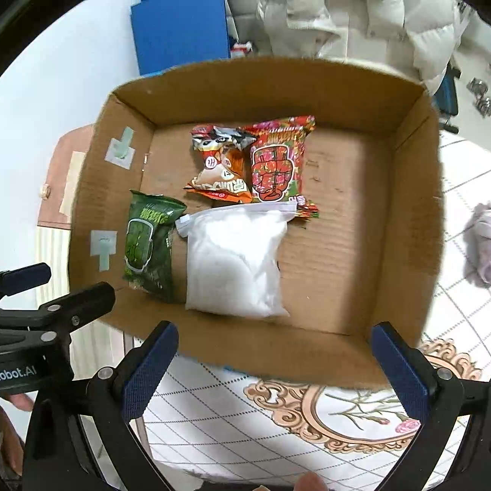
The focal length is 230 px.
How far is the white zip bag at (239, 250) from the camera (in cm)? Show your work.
Real size ≈ 10.9 cm
Opposite edges: (234, 205), (247, 317)
Size in pixels = √((247 − 234)² + (317 − 205)²) = 113 px
Distance from the camera = focal length × real size ÷ size in pixels = 230 × 10.9 ÷ 113 = 22.2 cm
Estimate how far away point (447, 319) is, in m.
0.237
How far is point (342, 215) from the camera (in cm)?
24.4
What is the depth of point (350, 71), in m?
0.142
